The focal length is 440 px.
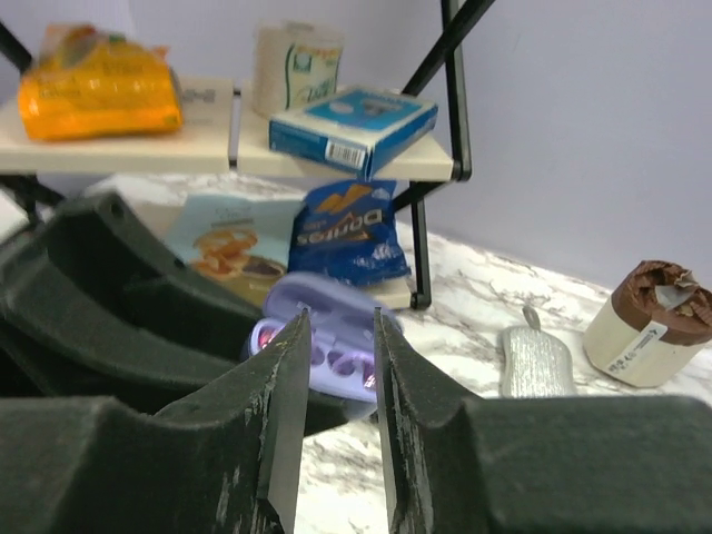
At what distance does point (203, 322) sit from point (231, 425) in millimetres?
131

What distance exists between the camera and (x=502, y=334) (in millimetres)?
606

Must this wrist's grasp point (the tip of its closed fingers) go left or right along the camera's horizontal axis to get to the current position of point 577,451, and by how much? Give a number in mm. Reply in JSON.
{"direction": "right", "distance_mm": 22}

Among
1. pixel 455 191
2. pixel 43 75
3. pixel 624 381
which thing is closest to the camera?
pixel 43 75

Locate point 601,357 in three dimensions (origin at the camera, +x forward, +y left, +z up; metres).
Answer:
(0.562, -0.315, -0.115)

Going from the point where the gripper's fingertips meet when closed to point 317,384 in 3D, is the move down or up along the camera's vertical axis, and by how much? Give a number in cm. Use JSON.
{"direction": "down", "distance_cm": 2.5}

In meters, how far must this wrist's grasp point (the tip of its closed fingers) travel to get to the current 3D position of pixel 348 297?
0.033

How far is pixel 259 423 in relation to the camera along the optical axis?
7.4 centimetres

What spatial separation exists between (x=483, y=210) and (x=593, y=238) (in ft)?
0.586

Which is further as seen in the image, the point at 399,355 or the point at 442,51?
the point at 442,51

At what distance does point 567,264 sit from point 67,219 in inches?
29.21

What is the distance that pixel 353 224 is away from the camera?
624 mm

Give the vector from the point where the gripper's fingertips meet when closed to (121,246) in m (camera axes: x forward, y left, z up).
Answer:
(0.015, 0.084, 0.028)

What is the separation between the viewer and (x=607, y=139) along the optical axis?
61.0 cm

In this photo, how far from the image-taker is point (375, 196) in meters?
0.662

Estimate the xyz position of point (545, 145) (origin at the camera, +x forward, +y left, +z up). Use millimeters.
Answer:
(646, -278, 185)

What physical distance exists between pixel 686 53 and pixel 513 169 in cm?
24.6

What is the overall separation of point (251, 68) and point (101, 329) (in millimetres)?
713

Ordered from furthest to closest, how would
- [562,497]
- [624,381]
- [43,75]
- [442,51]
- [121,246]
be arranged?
[624,381]
[442,51]
[43,75]
[121,246]
[562,497]

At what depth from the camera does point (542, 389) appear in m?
0.519

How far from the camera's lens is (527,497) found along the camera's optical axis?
0.097 ft

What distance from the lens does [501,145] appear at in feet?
2.196

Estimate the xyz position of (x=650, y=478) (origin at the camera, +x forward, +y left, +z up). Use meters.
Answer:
(0.030, -0.020, -0.015)

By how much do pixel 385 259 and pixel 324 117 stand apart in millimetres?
195

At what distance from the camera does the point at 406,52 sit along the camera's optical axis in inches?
25.17

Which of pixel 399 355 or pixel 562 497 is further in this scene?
pixel 399 355

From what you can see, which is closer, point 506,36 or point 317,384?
point 317,384
